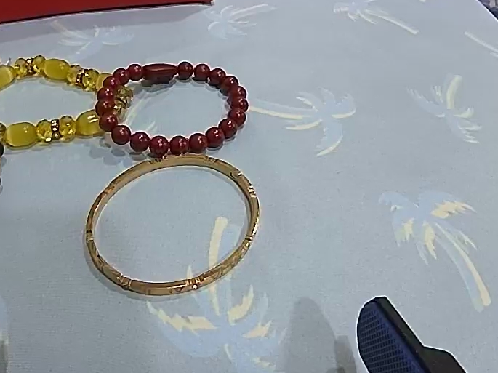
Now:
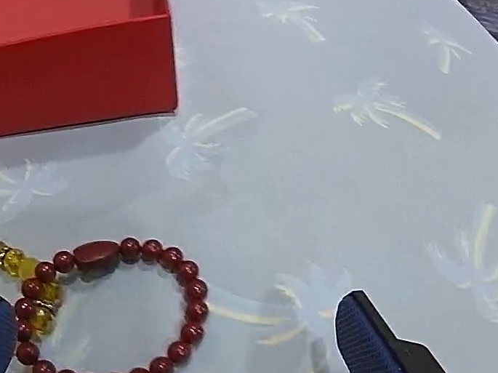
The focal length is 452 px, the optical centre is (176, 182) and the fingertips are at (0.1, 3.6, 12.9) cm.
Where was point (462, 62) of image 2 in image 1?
out of view
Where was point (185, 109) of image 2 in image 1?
[219, 2]
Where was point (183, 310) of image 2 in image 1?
[228, 106]
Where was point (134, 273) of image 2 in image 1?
[188, 86]
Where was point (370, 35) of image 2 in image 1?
out of view
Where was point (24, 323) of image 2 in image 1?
[105, 101]
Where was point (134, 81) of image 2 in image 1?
out of view
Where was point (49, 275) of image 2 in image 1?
[123, 79]
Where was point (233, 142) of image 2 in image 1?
[260, 21]
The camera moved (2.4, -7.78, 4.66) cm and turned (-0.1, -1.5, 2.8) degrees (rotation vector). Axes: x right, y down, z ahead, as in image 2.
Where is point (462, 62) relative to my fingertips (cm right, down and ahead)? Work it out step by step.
Match in image 1: out of view, so can't triangulate
Depth ~ 23.0 cm
Right of the camera ~ 17.5 cm
Down from the camera ~ -7.3 cm
From the fingertips = (right, down, depth) - fingertips = (17.5, -7.3, 23.0) - (0.1, 3.6, 12.9) = (17.4, -10.9, 10.1) cm
Between the fingers? no
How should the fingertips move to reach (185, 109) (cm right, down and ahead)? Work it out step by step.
Match in image 1: (219, 2)
Lens distortion: too large to triangulate
Depth ~ 21.4 cm
Right of the camera = (x - centre x) * depth / focal length = (185 - 176) * 21.4 / 452 = 0.4 cm
Down from the camera = (y - centre y) * depth / focal length = (109 - 182) * 21.4 / 452 = -3.5 cm
From the fingertips = (right, down, depth) - fingertips = (0.4, -3.5, 21.4) - (0.1, 3.6, 12.9) = (0.3, -7.1, 8.5) cm
Between the fingers? no
